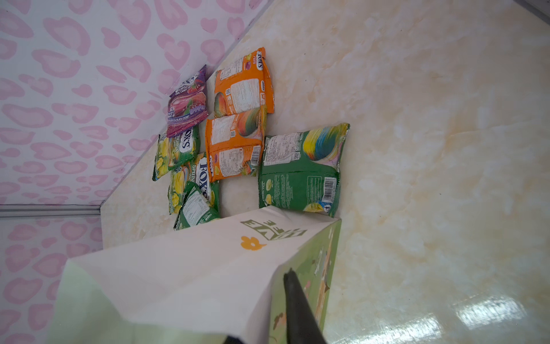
Which way should the end effector shift to line up with the dark green packet located at [298, 181], left or right?
=> right
Estimate the distance between the camera and the dark green packet located at [298, 181].
=> ~11.5 in
